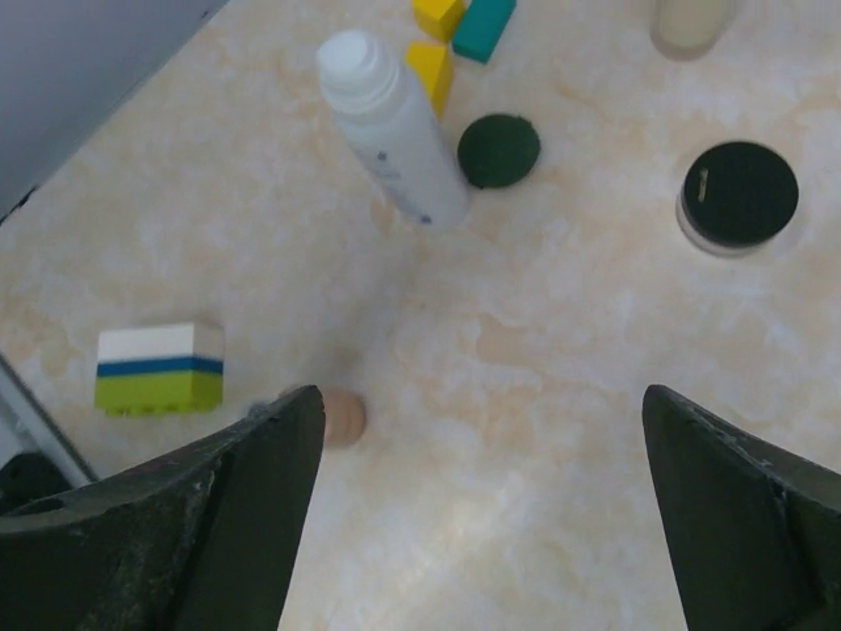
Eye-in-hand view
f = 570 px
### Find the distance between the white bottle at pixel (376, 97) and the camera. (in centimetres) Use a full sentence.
The depth of the white bottle at pixel (376, 97) is 23 cm.

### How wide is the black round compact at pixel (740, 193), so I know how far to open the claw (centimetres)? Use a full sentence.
A grasp on the black round compact at pixel (740, 193) requires a jaw opening of about 7 cm.

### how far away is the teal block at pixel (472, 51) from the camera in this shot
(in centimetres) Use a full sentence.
The camera is separated from the teal block at pixel (472, 51) by 37 cm.

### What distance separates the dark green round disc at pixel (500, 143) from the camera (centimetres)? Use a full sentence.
The dark green round disc at pixel (500, 143) appears at a camera distance of 36 cm.

